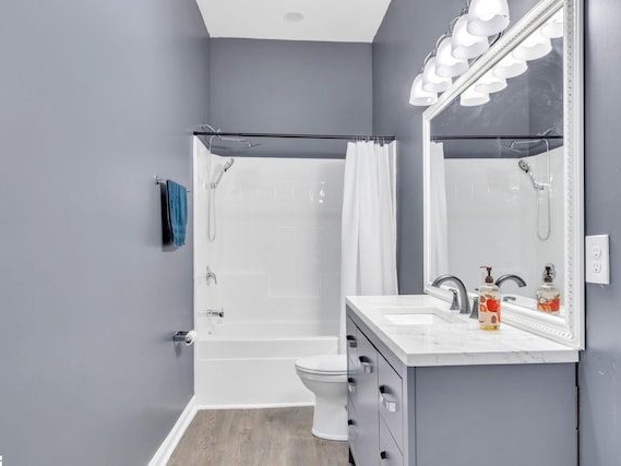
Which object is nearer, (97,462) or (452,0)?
(97,462)

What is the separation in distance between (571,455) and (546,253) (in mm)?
554

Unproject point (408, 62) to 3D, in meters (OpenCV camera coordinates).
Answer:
(0.59, -1.02, 2.88)

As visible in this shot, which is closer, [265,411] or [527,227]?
[527,227]

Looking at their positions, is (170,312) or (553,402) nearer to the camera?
(553,402)

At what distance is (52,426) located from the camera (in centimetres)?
133

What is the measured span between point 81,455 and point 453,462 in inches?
43.6

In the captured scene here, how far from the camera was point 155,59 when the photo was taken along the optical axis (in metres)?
2.34

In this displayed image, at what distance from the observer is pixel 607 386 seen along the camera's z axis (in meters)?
1.16

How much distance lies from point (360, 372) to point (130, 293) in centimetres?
100

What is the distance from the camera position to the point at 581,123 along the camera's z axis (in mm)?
1248

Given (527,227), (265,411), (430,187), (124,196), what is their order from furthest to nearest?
(265,411) → (430,187) → (124,196) → (527,227)

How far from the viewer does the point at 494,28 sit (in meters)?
1.58

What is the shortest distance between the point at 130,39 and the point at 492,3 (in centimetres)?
140

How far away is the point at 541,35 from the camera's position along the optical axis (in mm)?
1430

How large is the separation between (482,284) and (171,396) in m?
1.78

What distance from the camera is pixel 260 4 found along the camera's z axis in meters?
3.38

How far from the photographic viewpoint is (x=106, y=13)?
171 centimetres

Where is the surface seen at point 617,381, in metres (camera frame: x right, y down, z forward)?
(0.73, 0.35, 1.12)

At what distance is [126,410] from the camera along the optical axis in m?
1.90

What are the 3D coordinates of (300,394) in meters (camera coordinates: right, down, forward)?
(-0.07, 1.10, 3.28)

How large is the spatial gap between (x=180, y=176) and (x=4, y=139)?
5.98 ft

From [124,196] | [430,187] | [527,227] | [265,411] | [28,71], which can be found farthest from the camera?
[265,411]
